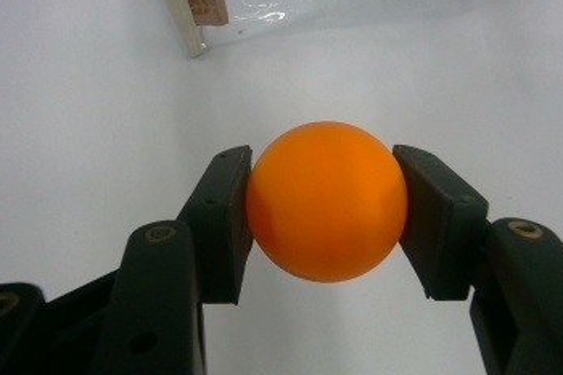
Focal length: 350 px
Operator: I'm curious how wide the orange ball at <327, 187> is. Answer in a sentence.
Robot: The breadth of the orange ball at <327, 187> is about 42 mm.
